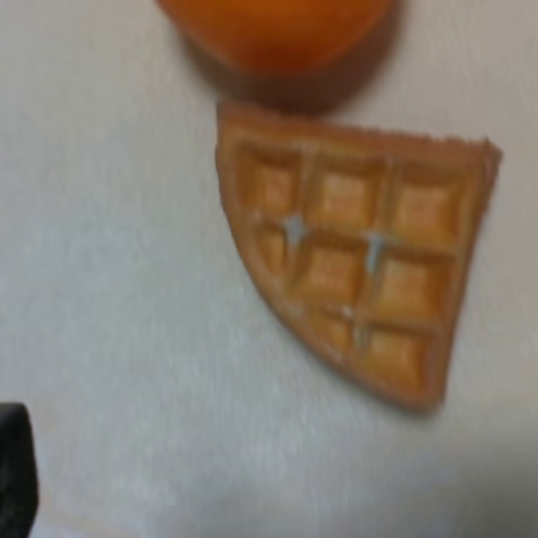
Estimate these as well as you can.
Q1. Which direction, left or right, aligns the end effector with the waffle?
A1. right

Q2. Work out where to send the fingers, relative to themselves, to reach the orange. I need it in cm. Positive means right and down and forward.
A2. (-0.1, -6.5, 8.0)

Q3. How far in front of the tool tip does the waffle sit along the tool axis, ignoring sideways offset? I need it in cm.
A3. 7.9

